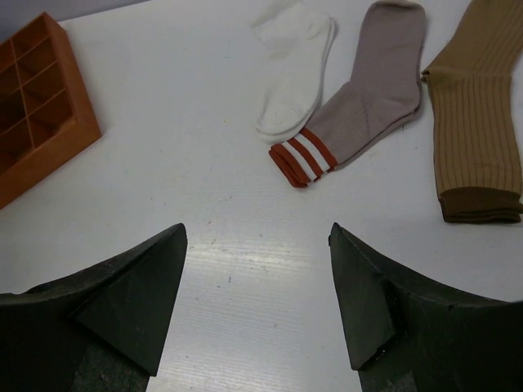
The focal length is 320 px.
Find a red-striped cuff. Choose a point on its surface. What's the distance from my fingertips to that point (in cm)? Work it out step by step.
Where the fingertips would meet: at (256, 234), depth ~ 14.9 cm
Red-striped cuff: at (302, 157), depth ~ 39.0 cm
Forward = object depth - fingertip depth = 39.0 - 14.9 = 24.1 cm
Right of the fingertips ~ 4.7 cm
Down from the fingertips ~ -6.3 cm
Distance = sqrt(forward**2 + right**2 + down**2) = sqrt(24.1**2 + 4.7**2 + (-6.3)**2) = 25.3 cm
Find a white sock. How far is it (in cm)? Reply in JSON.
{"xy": [297, 34], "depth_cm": 47.4}
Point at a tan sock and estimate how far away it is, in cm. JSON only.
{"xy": [469, 79], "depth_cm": 35.9}
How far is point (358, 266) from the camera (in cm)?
10.0
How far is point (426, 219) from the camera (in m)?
0.334
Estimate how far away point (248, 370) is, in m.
0.336
